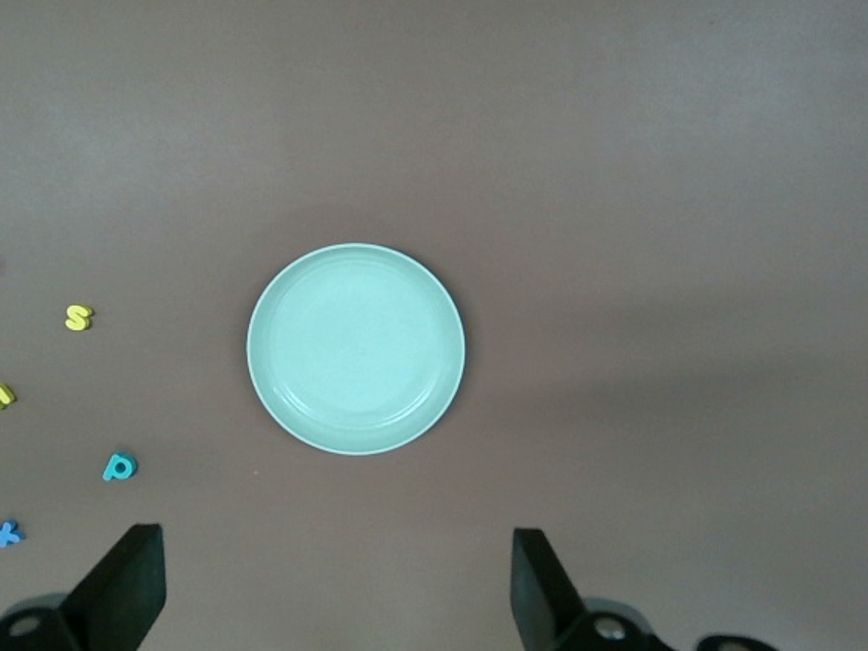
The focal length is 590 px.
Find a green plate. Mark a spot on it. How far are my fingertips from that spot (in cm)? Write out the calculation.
Where the fingertips would meet: at (343, 541), depth ≈ 16.4 cm
Green plate: at (356, 349), depth ≈ 55.8 cm
Forward = object depth − fingertip depth = 55.8 − 16.4 = 39.4 cm
Right of the fingertips ≈ -1.4 cm
Down from the fingertips ≈ -3.8 cm
Total distance = √(forward² + right² + down²) = √(39.4² + (-1.4)² + (-3.8)²) = 39.6 cm
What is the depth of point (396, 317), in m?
0.55
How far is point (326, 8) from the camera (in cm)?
50.3
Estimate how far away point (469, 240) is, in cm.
54.0
